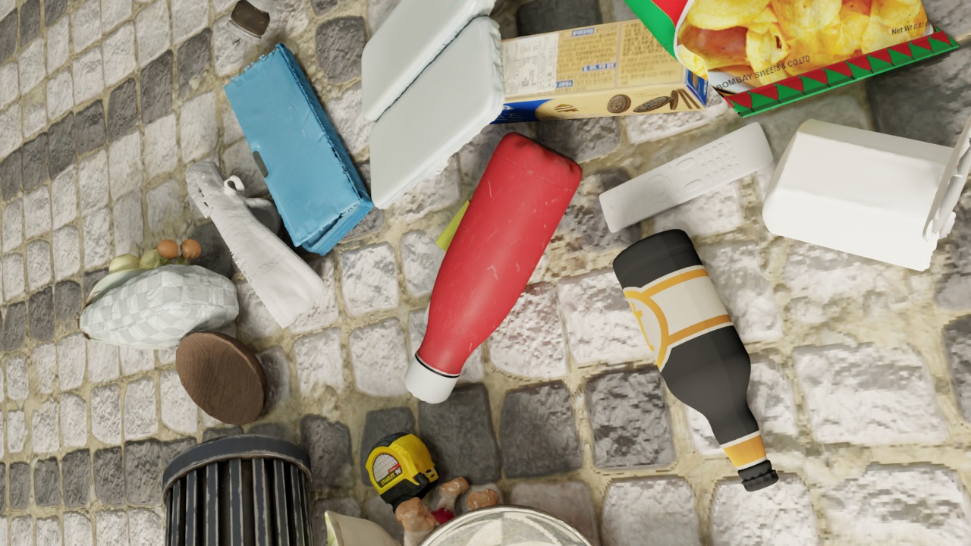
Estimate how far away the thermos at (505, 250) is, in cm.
58.3
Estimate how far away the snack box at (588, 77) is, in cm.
55.8
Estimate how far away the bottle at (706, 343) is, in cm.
48.6
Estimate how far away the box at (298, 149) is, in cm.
73.8
